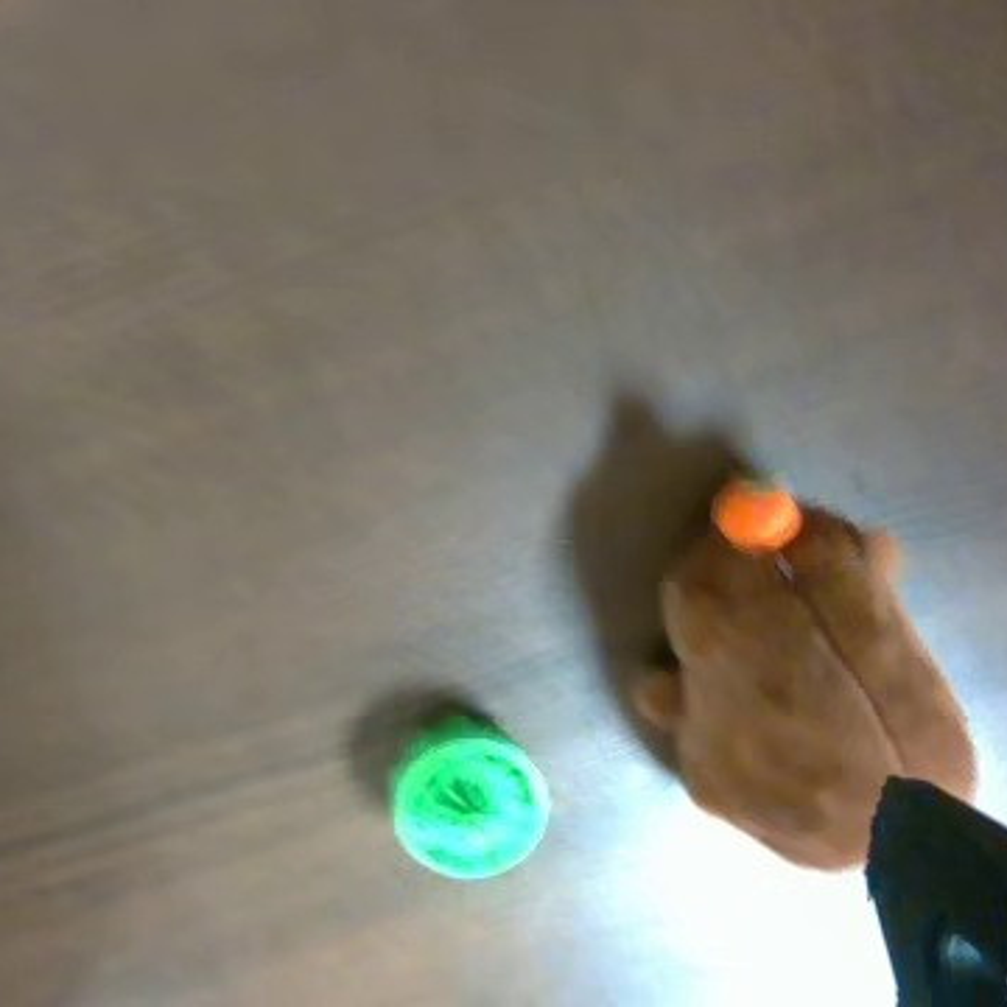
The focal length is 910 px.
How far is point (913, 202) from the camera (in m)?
0.312
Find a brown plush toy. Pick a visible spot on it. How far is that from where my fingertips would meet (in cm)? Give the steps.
Where the fingertips would meet: pixel (384, 833), depth: about 9.5 cm
Brown plush toy: pixel (801, 709), depth: about 26.4 cm
Forward = object depth - fingertip depth = 26.4 - 9.5 = 16.9 cm
Right of the fingertips: about 12.1 cm
Down from the fingertips: about 2.6 cm
Straight-line distance = sqrt(forward^2 + right^2 + down^2) = sqrt(16.9^2 + 12.1^2 + 2.6^2) = 20.9 cm
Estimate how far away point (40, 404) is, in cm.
29.1
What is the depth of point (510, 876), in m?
0.343
